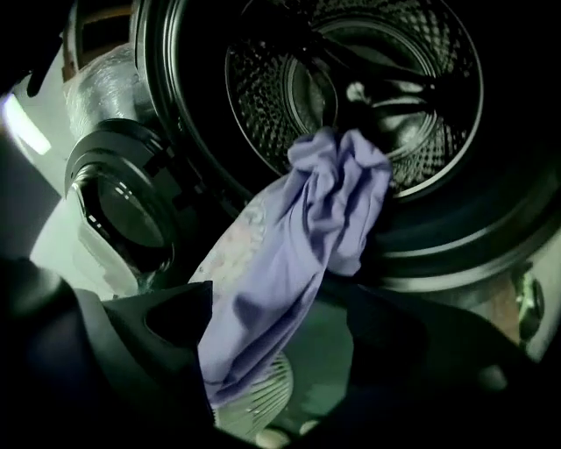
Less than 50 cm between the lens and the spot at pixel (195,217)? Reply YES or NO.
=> YES
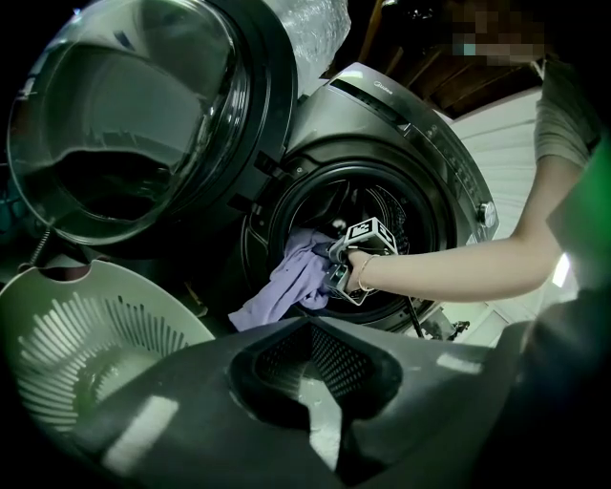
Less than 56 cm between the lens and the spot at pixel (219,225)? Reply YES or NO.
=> YES
